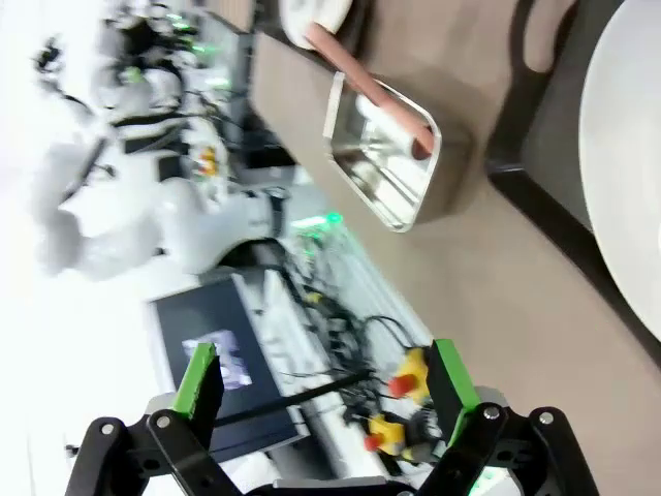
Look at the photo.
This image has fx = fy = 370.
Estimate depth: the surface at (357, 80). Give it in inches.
around 12 inches

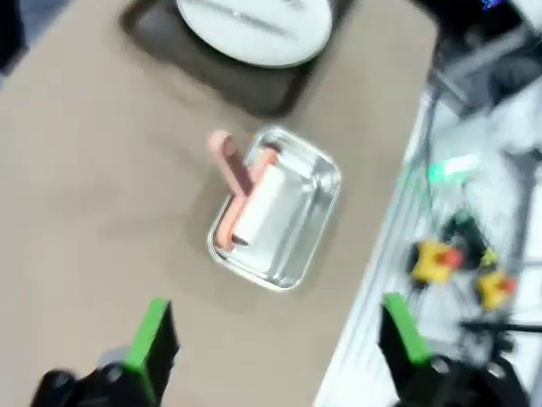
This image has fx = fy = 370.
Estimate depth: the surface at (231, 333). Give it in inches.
around 18 inches

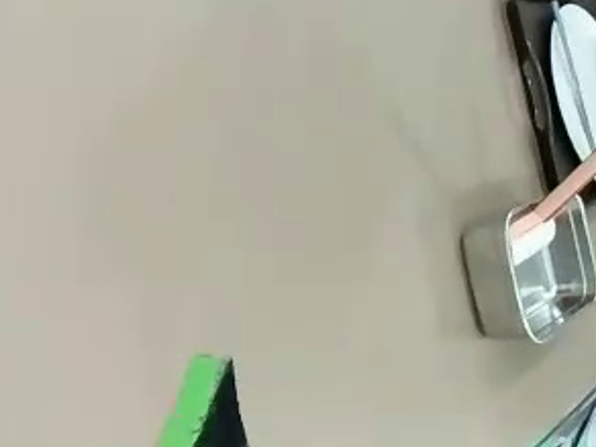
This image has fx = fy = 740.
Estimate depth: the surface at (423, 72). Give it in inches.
around 27 inches

